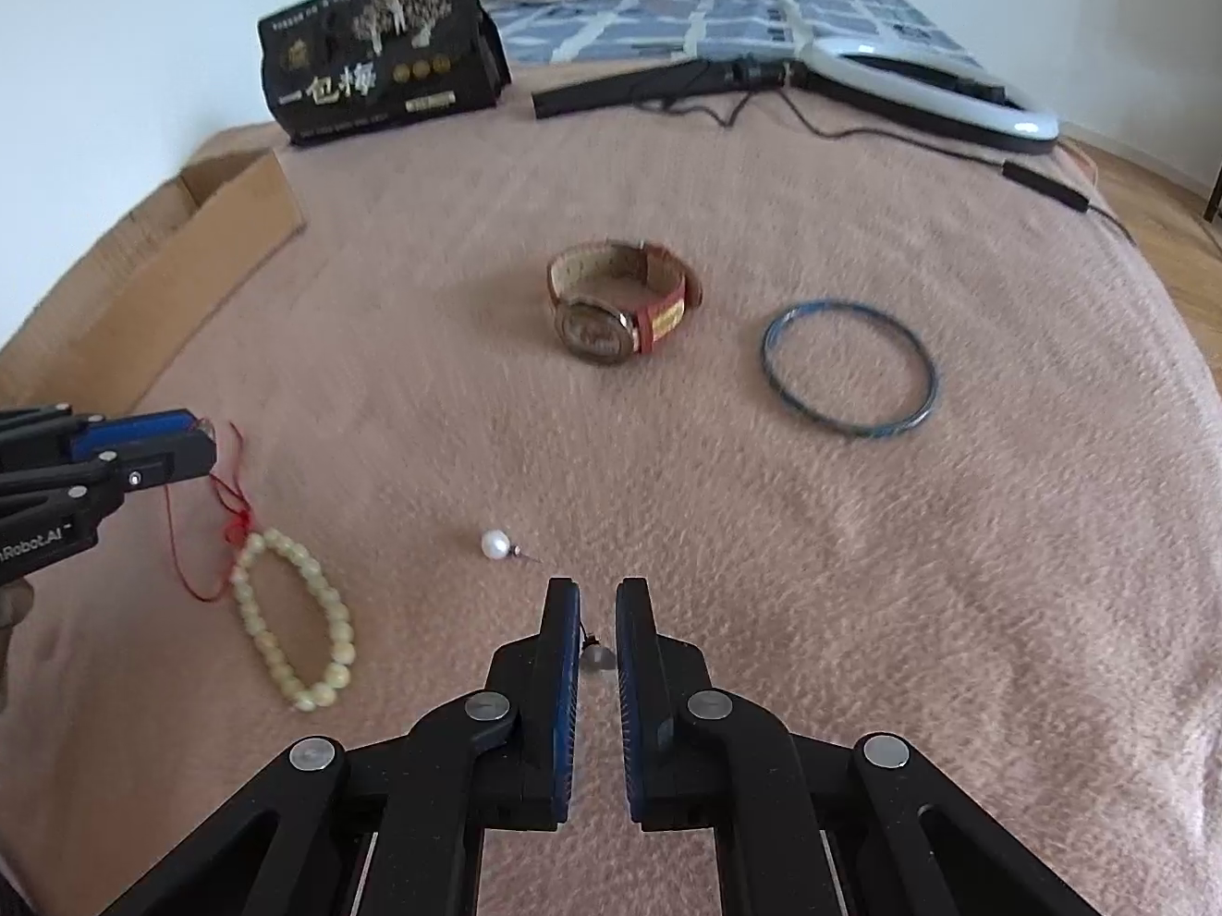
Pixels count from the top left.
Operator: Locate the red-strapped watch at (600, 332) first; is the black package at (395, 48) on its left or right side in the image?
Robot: left
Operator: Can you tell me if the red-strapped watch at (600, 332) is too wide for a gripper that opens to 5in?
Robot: No
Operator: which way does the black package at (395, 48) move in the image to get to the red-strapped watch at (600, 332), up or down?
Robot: down
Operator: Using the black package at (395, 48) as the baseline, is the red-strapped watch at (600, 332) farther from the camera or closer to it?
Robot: closer
